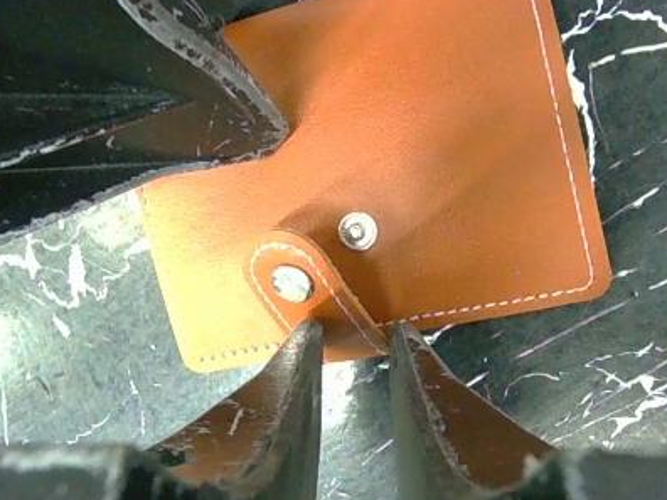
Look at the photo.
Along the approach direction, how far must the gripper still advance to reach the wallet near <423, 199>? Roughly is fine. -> Around 1 inch.
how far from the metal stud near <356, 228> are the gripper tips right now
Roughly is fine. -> Around 1 inch.
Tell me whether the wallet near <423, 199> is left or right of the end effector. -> Right.
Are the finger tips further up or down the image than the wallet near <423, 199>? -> In the image, the finger tips appear further down.
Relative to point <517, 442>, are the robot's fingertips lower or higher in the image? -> In the image, the robot's fingertips appear higher than point <517, 442>.
